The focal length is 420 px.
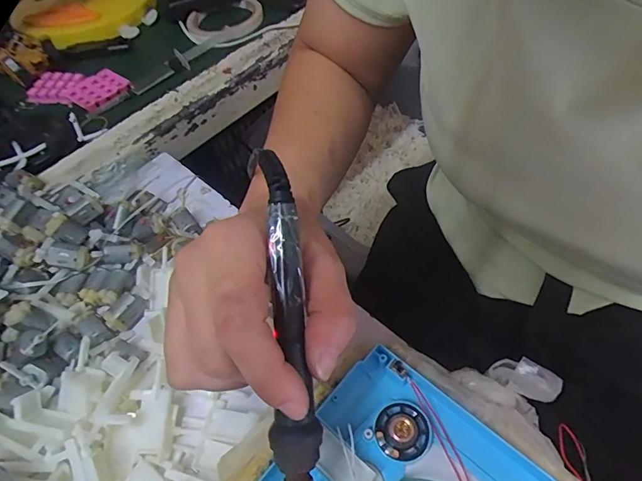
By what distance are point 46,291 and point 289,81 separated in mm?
252

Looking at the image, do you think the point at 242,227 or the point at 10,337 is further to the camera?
the point at 10,337

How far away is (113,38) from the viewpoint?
57.1 centimetres

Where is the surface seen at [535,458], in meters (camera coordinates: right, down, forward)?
(0.109, 0.111, 0.216)

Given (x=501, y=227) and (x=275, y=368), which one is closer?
(x=275, y=368)

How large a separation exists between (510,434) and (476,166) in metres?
0.151

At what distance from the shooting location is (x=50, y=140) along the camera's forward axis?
412 millimetres

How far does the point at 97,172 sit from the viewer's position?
398 mm

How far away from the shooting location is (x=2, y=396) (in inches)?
10.16

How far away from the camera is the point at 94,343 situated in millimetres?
299

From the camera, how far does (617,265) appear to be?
0.241 meters

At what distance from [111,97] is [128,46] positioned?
10.9cm

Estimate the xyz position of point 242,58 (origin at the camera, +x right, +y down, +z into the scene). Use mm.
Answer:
(-89, -205, 478)

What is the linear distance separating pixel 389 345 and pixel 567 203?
0.419ft

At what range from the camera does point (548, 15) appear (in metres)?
0.181

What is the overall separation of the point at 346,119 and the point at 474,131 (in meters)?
0.124

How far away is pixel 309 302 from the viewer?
7.49 inches

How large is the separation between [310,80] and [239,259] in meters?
0.219

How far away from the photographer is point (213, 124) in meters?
0.469

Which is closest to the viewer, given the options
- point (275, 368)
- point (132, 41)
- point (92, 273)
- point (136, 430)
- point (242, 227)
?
point (275, 368)

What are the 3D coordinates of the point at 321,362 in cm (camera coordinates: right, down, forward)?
(0.0, 5.2, 17.8)

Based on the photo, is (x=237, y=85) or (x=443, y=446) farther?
(x=237, y=85)

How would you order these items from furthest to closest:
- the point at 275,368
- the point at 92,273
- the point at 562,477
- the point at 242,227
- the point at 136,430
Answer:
the point at 92,273 > the point at 136,430 > the point at 562,477 > the point at 242,227 > the point at 275,368
